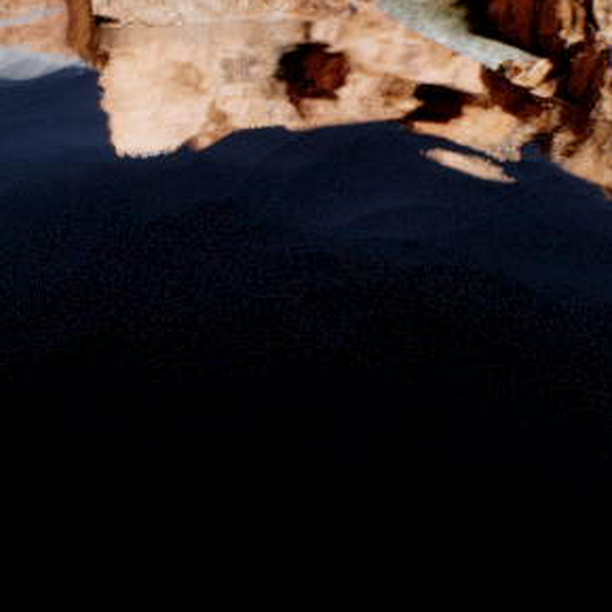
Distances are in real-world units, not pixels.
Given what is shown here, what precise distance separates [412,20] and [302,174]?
1728cm

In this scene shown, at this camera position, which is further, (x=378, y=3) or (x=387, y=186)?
(x=378, y=3)

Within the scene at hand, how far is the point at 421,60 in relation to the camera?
27.0 metres

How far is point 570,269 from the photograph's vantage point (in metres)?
15.7

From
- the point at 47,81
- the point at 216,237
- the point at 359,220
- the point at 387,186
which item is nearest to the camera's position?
the point at 216,237

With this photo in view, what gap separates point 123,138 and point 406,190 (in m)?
8.15

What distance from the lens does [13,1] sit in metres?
31.3

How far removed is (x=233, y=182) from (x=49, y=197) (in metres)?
4.77

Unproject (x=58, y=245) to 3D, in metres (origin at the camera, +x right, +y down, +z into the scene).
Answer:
(-5.47, -1.29, 14.33)

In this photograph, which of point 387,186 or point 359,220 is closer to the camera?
point 359,220

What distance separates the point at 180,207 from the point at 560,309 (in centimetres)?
827

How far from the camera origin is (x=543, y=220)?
17.3m

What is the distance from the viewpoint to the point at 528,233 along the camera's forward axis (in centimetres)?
1681

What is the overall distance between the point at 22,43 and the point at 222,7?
31.9 ft

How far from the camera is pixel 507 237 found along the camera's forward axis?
16573mm

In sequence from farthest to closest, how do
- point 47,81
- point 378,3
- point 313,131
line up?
point 378,3 → point 47,81 → point 313,131

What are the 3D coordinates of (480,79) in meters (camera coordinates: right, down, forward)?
(6.33, -8.44, 25.56)

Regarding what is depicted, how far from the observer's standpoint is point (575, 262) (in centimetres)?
1597

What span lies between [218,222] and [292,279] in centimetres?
267

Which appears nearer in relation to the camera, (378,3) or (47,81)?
(47,81)

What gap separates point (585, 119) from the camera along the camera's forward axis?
22926 millimetres

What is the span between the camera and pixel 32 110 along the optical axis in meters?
20.1

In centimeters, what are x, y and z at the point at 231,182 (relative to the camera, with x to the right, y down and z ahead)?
(-193, -323, 1743)
